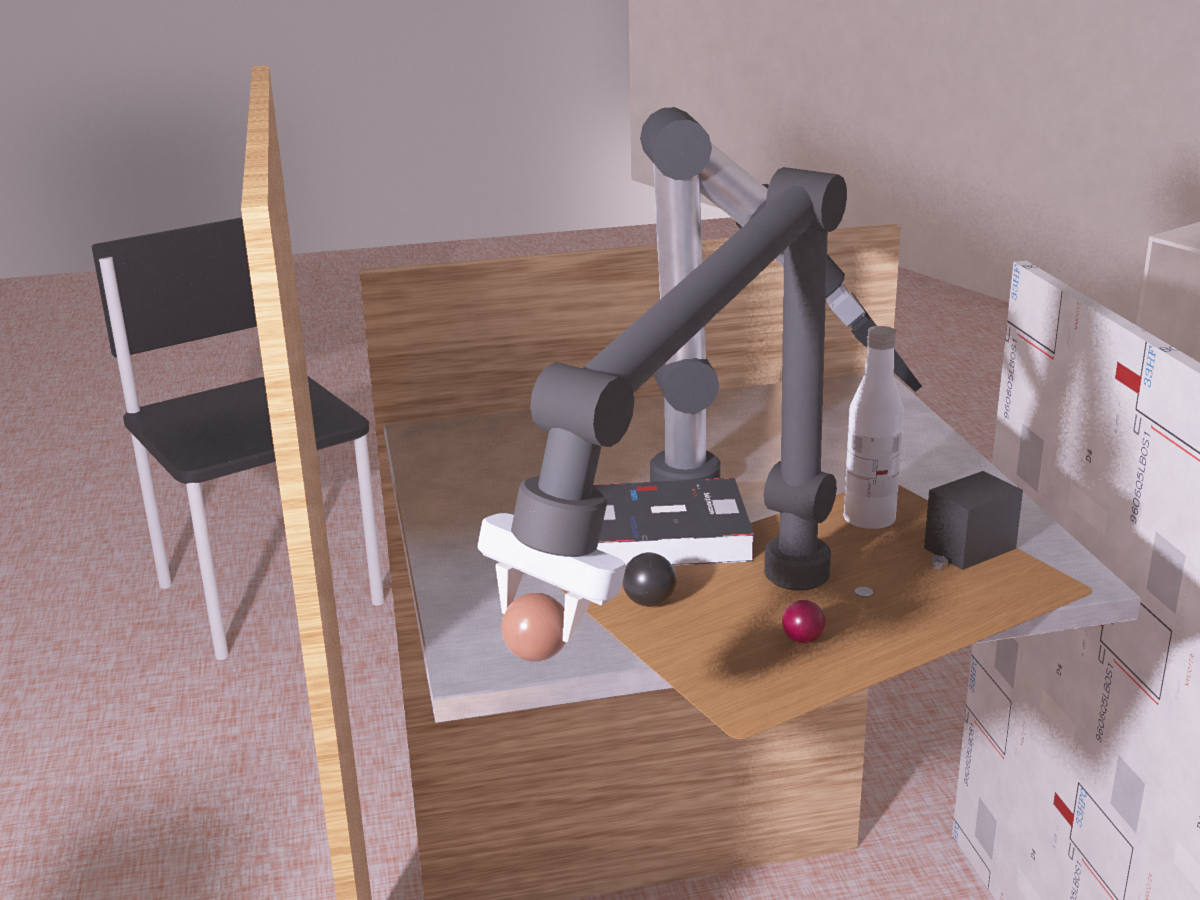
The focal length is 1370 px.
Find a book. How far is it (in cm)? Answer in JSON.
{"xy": [677, 521], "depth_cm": 153.8}
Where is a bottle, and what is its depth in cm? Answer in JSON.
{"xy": [874, 438], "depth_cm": 153.3}
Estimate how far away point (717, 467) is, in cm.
166.5
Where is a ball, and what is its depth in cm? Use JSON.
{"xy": [534, 627], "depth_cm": 106.2}
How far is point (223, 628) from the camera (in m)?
2.999
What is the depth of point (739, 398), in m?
1.939
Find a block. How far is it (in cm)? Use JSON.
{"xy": [973, 519], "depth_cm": 147.0}
